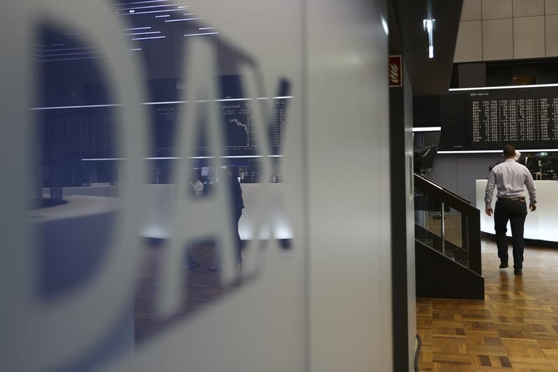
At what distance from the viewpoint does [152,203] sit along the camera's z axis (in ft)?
1.11

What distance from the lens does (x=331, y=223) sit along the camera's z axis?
34.9 inches

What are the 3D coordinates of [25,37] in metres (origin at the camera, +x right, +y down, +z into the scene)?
(-0.11, -0.07, 0.24)

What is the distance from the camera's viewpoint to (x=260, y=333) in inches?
22.0

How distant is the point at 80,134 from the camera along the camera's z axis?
26 centimetres

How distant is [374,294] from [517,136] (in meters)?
9.10

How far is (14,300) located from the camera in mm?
230

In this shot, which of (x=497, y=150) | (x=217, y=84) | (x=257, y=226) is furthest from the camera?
(x=497, y=150)

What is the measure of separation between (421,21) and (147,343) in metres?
2.97

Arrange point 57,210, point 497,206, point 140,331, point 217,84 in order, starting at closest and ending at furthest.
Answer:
point 57,210, point 140,331, point 217,84, point 497,206

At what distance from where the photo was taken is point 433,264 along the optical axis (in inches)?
201

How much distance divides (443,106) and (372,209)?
901 cm

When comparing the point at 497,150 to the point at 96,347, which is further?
the point at 497,150

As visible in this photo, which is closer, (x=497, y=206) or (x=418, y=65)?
(x=418, y=65)

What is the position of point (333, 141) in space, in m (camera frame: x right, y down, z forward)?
(0.09, -0.07, 0.91)

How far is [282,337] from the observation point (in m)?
0.64

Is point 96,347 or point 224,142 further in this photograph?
point 224,142

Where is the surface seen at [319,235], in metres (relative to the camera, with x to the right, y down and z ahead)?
(0.06, 0.07, 0.78)

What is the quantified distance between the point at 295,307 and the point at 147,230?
15.2 inches

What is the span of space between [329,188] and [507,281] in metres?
5.53

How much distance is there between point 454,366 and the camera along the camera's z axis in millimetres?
3326

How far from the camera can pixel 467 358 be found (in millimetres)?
3455

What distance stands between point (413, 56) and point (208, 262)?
3814 millimetres
